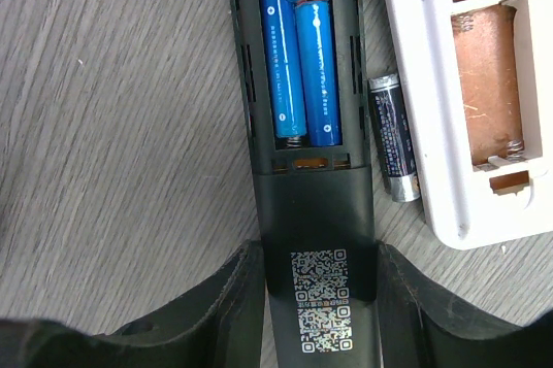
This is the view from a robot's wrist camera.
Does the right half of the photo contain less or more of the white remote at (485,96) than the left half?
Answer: more
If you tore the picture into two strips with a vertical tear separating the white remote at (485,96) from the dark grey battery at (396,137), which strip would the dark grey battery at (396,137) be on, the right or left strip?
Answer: left
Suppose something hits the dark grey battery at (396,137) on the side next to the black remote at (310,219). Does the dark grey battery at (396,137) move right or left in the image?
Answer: right
